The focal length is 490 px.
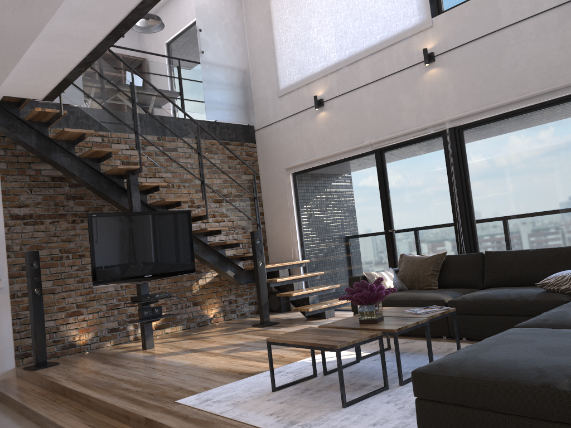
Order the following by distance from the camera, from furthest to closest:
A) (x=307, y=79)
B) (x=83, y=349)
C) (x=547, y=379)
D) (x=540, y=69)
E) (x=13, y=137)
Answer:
(x=307, y=79) → (x=83, y=349) → (x=13, y=137) → (x=540, y=69) → (x=547, y=379)

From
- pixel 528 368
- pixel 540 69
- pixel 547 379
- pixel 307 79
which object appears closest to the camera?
pixel 547 379

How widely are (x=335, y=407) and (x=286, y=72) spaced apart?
555cm

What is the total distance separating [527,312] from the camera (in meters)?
3.70

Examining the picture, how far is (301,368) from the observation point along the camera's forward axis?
12.4ft

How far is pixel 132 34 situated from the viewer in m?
10.6

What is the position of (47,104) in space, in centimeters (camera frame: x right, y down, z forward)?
(-280, -138, 582)

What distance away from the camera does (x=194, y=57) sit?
9237mm

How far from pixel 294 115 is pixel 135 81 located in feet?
7.41

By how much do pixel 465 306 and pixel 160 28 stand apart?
671 cm

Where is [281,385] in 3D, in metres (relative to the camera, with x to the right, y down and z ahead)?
(-0.02, 1.09, 3.30)

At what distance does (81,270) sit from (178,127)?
6.68ft

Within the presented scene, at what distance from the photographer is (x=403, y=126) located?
5.86 m

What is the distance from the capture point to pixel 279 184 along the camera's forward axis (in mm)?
7537

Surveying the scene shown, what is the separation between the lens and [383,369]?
119 inches

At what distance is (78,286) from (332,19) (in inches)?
184

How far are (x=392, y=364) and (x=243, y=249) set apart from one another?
4.19m

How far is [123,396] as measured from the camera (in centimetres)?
357

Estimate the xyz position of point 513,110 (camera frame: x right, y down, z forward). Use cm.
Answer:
(228, -111, 496)

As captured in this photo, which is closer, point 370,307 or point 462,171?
point 370,307

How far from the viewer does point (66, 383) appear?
4209 mm

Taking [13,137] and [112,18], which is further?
[13,137]

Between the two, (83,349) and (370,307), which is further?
(83,349)
